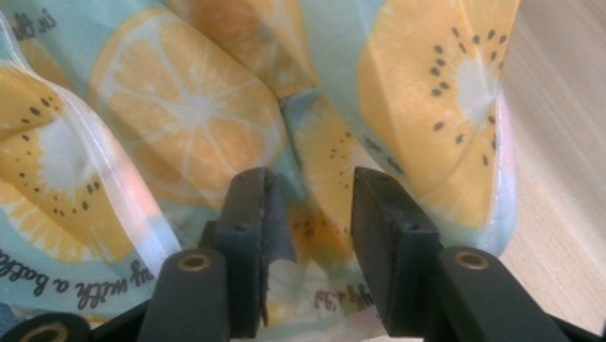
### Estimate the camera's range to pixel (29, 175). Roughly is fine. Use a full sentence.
The distance from the camera to pixel (29, 175) is 5 in.

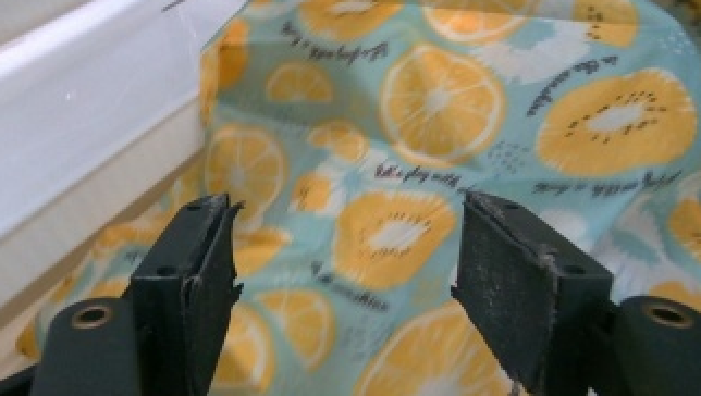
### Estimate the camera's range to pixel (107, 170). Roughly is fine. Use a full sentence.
The distance from the camera to pixel (107, 170) is 8 in.

